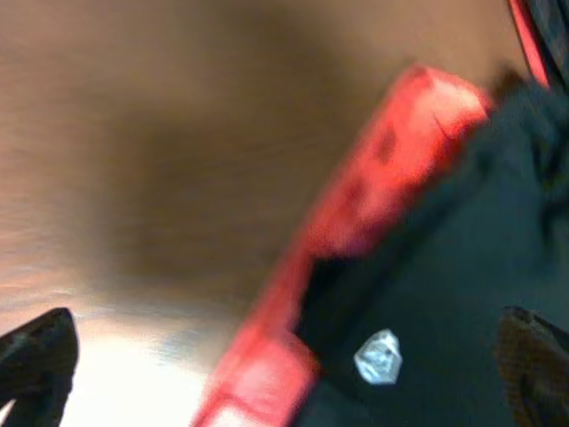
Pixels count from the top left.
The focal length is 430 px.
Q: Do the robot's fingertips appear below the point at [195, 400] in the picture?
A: no
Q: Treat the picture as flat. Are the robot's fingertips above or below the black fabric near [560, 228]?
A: below
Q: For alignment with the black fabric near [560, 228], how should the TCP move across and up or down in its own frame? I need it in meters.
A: 0.123 m right, 0.026 m down
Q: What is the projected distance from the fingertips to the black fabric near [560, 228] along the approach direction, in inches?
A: 3.7 in
